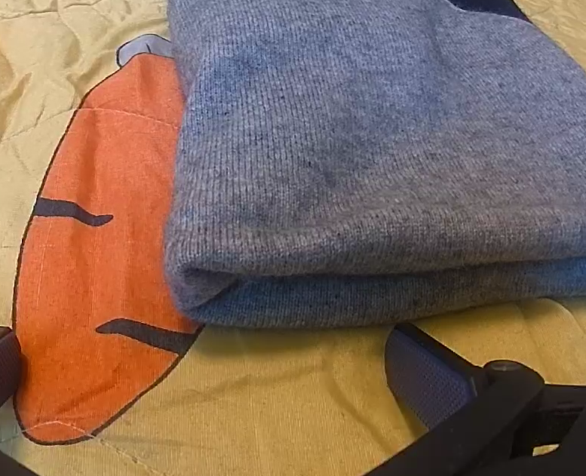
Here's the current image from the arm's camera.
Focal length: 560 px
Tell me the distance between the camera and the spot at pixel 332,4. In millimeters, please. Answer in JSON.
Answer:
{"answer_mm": 218}
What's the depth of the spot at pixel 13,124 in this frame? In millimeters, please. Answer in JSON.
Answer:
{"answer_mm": 212}
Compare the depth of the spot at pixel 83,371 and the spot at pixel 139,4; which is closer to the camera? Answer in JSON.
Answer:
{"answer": "spot at pixel 83,371"}
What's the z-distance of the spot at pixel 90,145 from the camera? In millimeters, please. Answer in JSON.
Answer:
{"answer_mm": 204}
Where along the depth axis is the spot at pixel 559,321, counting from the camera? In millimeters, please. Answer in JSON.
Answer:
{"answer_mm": 162}
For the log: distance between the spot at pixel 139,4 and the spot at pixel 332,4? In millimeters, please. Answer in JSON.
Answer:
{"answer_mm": 159}
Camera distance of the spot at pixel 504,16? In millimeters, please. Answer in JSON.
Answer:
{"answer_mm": 253}
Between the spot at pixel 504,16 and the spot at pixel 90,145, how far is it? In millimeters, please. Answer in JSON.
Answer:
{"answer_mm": 205}
